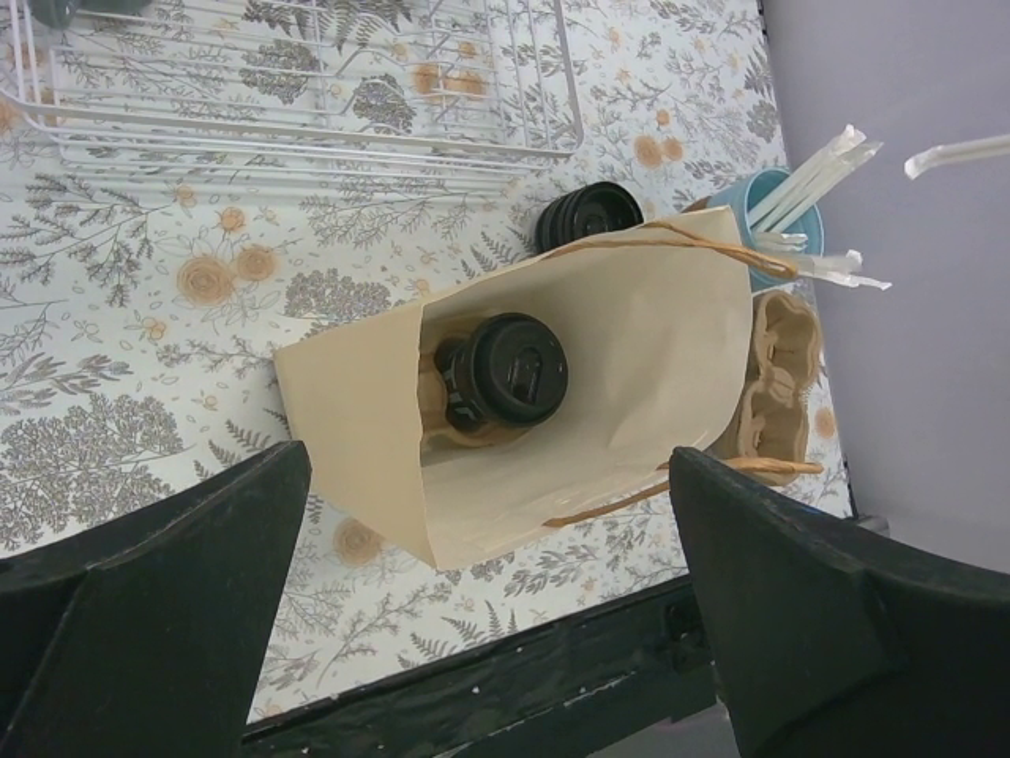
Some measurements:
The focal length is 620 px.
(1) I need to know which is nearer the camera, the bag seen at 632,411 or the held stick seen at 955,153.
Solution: bag
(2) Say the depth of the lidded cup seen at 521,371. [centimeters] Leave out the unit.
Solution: 46.3
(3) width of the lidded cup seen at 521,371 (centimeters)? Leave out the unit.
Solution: 9.3
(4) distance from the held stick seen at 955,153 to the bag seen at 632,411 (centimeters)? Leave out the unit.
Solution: 57.4
